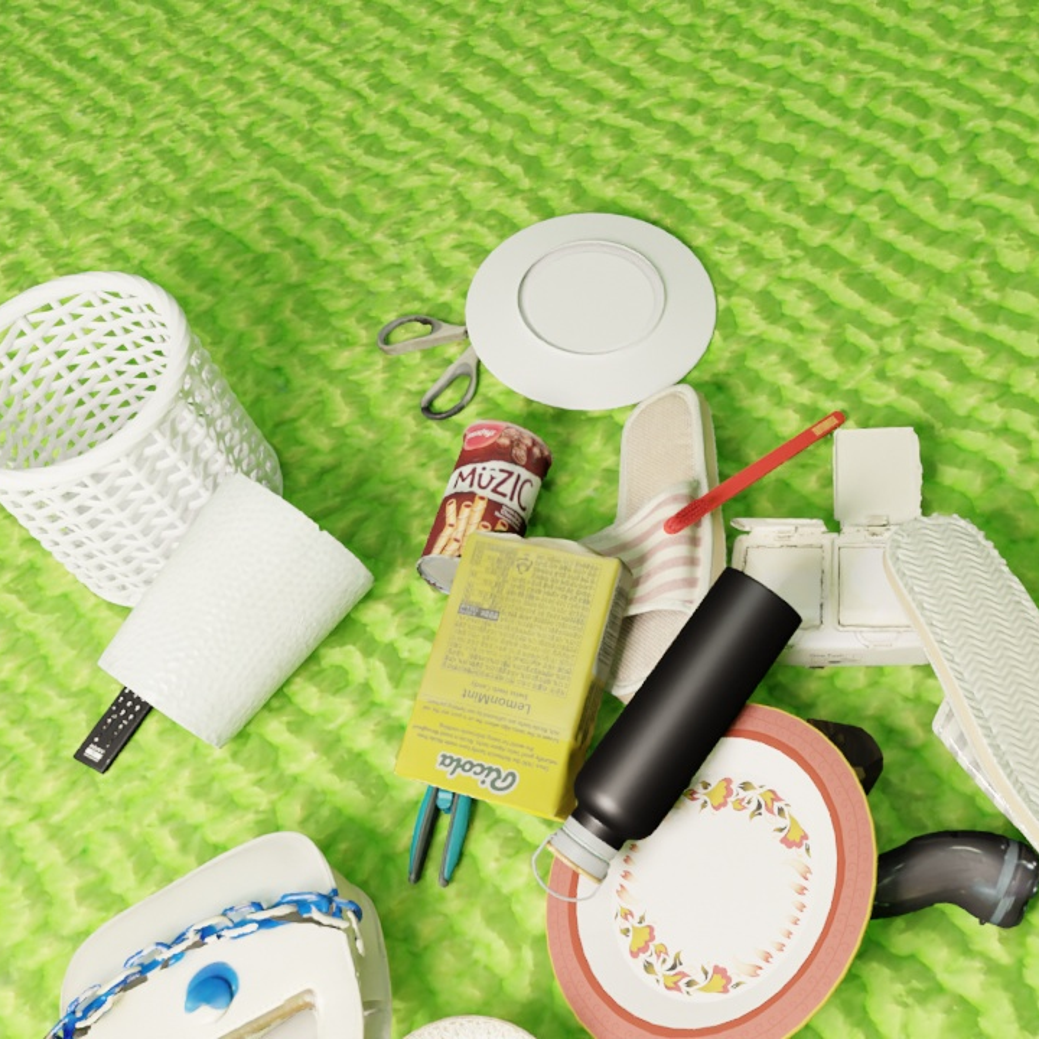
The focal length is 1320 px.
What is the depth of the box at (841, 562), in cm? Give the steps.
Endpoints: (842, 428), (841, 666)
True size ≈ 16.6 cm
Size in pixels = sqrt((842 - 841)^2 + (666 - 428)^2) = 238 px
Depth = focal length * true size / size in pixels = 1320 * 16.6 / 238 = 92.1 cm
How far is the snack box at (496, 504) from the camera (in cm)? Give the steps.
Endpoints: (507, 422), (446, 593)
True size ≈ 13.6 cm
Size in pixels = sqrt((507 - 446)^2 + (593 - 422)^2) = 182 px
Depth = focal length * true size / size in pixels = 1320 * 13.6 / 182 = 98.6 cm
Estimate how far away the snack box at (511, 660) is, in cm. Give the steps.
Endpoints: (559, 540), (482, 800)
True size ≈ 18.3 cm
Size in pixels = sqrt((559 - 482)^2 + (800 - 540)^2) = 271 px
Depth = focal length * true size / size in pixels = 1320 * 18.3 / 271 = 89.1 cm
